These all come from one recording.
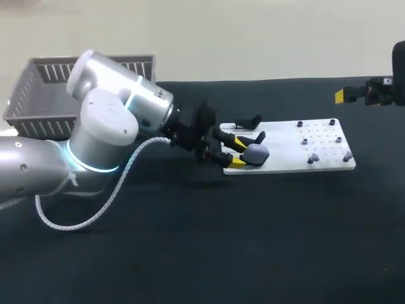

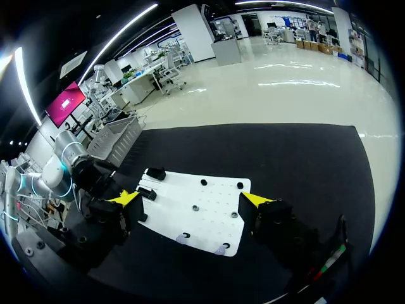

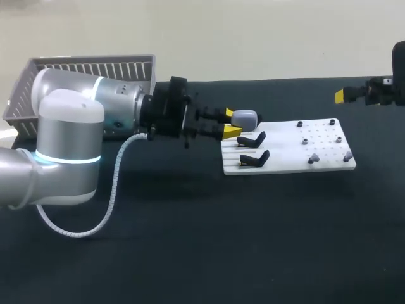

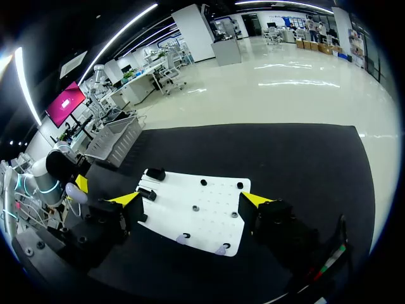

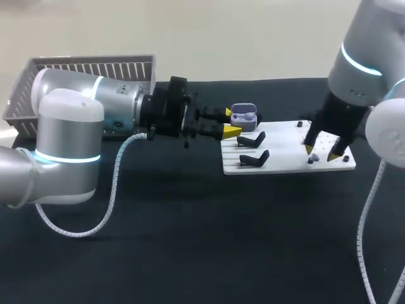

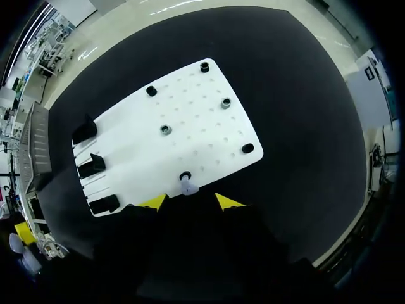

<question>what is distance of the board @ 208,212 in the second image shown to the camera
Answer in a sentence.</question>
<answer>I'd say 0.242 meters.</answer>
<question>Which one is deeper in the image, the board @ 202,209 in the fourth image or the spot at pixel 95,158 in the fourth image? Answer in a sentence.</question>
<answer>The spot at pixel 95,158 in the fourth image lies farther out.</answer>
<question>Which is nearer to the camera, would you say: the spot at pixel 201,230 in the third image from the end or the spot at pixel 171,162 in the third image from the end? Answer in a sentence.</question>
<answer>The spot at pixel 201,230 in the third image from the end is in front.</answer>
